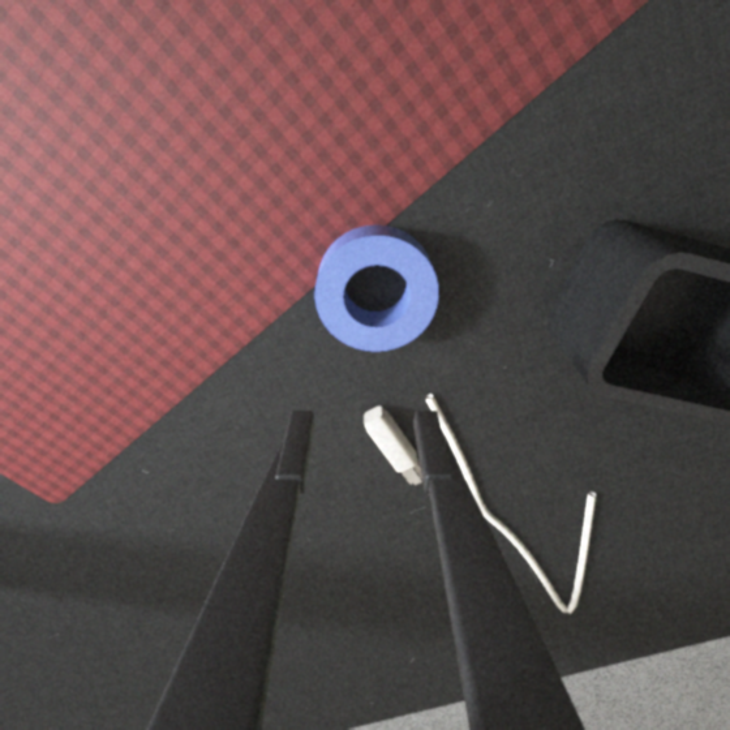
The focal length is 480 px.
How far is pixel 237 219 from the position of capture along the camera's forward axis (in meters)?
0.228

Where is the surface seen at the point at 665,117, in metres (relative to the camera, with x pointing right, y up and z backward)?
(0.130, 0.107, -0.207)

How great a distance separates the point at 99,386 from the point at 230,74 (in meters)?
0.181

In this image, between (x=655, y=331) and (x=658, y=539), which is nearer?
(x=655, y=331)

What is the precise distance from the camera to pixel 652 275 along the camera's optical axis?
7.38 inches

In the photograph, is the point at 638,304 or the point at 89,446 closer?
the point at 638,304

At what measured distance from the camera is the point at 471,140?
21.0cm

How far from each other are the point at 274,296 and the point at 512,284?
12.3 cm

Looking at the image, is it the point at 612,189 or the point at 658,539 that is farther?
the point at 658,539

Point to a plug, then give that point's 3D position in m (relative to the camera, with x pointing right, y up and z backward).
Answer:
[393, 443], at (0.016, -0.046, -0.280)

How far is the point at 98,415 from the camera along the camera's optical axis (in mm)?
285

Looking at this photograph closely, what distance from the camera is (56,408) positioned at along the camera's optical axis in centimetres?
28.3

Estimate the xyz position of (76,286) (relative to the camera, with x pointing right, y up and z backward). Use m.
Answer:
(-0.148, 0.040, -0.244)

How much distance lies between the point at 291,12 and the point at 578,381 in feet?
0.751

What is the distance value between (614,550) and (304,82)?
36.1cm

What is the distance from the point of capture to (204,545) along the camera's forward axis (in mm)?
345

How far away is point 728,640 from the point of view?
1.745m

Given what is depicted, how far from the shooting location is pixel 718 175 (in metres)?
0.219
